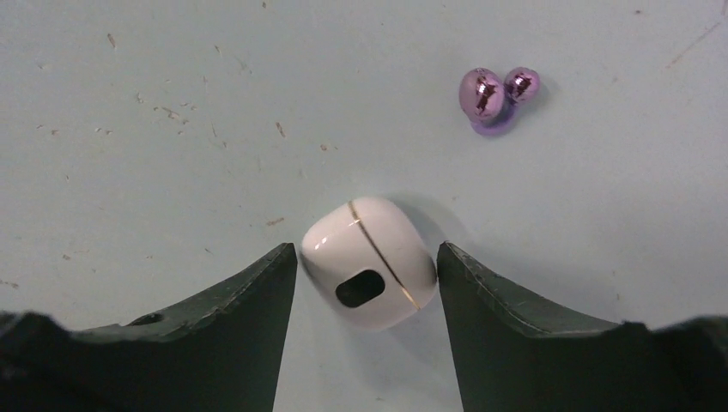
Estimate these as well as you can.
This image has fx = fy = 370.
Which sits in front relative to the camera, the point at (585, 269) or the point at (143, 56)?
The nearer one is the point at (143, 56).
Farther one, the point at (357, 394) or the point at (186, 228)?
The point at (357, 394) is further away.
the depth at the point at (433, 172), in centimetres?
14.9cm, roughly.
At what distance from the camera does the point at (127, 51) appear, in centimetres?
Maybe 12.5cm.
